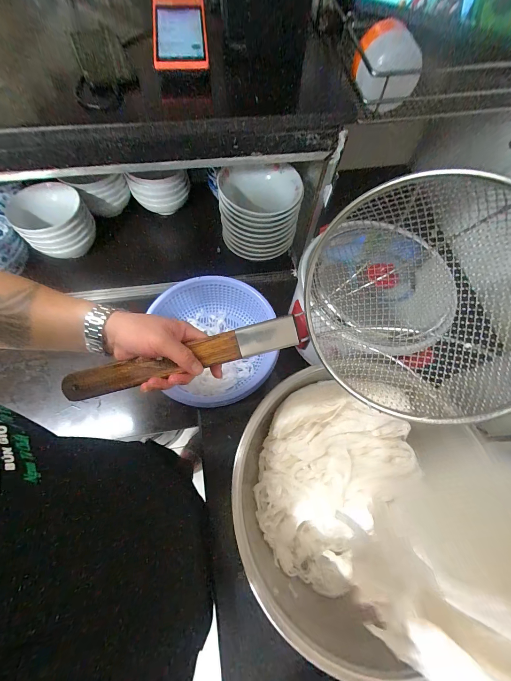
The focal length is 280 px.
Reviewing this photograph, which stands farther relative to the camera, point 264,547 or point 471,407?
point 264,547

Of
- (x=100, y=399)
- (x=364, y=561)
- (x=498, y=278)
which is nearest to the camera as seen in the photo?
(x=498, y=278)

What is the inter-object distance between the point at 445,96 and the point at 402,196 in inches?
18.89

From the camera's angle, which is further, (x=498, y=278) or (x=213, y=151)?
(x=213, y=151)

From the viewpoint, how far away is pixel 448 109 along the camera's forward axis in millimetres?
539

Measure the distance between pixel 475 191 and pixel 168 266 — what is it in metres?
0.90

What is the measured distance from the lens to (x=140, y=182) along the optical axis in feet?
2.48

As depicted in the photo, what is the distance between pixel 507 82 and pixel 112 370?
0.83 metres

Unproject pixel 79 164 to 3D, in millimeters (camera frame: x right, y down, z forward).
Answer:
(-276, -277, 434)

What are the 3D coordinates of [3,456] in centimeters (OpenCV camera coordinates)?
(-16.1, 7.4, 17.6)

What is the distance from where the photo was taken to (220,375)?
0.34 m

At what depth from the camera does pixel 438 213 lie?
0.793 ft

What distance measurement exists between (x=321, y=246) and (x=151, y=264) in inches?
31.73

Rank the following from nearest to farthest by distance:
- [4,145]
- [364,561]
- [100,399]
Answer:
1. [364,561]
2. [4,145]
3. [100,399]

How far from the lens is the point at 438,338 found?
11.22 inches

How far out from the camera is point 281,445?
48.0cm

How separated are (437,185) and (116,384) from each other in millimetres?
370

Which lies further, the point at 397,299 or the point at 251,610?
the point at 251,610

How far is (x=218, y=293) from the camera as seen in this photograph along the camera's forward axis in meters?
0.66

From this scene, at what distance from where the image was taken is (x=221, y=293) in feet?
2.17

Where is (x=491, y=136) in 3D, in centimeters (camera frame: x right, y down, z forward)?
(58.7, -50.8, 68.8)

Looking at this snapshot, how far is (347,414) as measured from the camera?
499 mm

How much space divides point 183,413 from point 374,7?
0.92 metres
